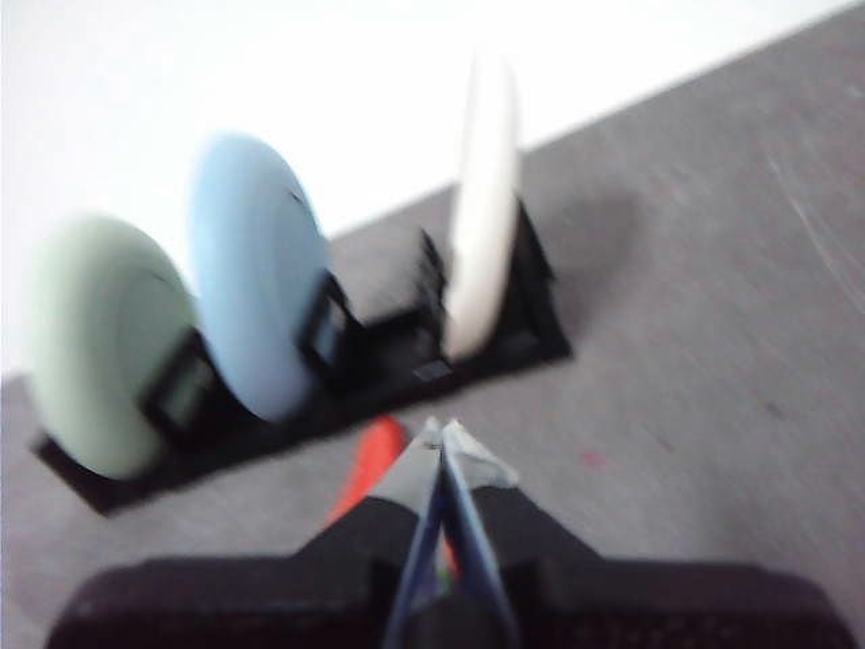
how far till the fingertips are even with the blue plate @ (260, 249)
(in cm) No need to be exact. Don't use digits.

Twenty-five centimetres

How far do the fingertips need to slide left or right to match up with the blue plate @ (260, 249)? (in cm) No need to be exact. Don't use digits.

Left eleven centimetres

